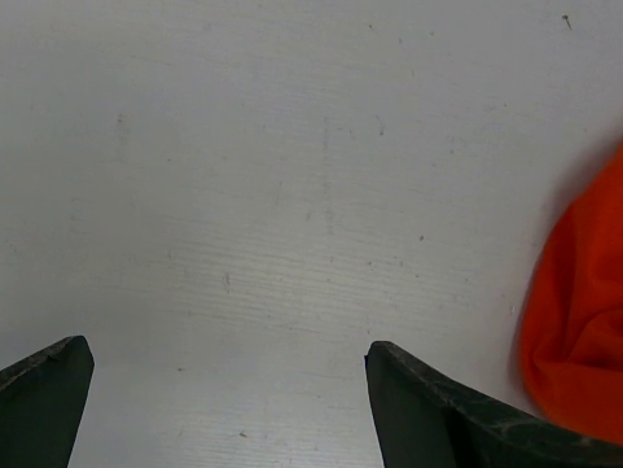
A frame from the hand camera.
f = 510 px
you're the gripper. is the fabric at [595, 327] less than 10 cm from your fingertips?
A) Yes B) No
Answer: B) No
